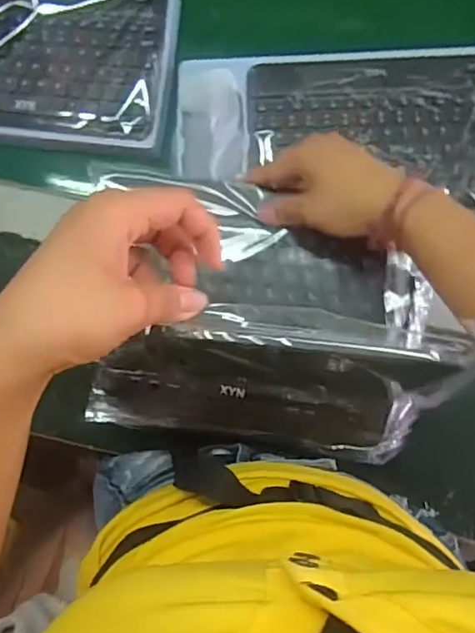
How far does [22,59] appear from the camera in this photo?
60.4 cm

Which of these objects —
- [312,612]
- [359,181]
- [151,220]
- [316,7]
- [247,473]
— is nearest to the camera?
[312,612]

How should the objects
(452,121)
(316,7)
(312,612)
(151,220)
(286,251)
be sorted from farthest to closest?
(316,7) > (452,121) > (286,251) > (151,220) > (312,612)

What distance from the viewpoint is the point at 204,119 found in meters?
0.578

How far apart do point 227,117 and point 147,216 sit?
0.341 m

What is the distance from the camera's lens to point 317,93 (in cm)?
59.0

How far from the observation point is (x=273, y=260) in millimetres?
474

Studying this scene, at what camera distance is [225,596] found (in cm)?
18.5

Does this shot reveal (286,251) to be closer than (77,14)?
Yes

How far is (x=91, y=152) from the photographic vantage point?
603mm

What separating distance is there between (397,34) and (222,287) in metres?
0.708

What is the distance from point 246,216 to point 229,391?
14.5 cm

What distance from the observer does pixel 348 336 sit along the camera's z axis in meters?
0.478

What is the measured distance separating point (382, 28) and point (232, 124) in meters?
0.524

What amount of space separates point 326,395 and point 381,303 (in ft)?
0.285

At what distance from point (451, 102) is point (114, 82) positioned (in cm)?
32.6

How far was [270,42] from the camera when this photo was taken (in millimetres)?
966

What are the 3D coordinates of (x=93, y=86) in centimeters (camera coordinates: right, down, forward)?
(-14.7, -23.1, 59.4)

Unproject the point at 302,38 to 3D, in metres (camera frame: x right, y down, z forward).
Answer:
(0.101, -0.437, 0.969)

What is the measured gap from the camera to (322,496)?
14.09 inches

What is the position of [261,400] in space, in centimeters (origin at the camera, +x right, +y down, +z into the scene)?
(2.0, 7.2, 48.2)

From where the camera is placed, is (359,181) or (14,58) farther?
(14,58)

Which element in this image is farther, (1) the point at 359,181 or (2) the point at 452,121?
(2) the point at 452,121
